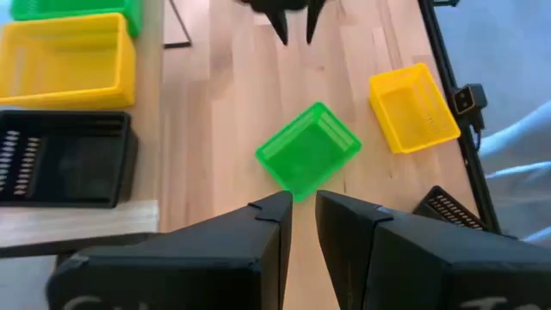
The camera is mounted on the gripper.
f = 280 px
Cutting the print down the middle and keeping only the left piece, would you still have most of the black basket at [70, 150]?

yes

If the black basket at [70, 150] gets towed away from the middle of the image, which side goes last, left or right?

right

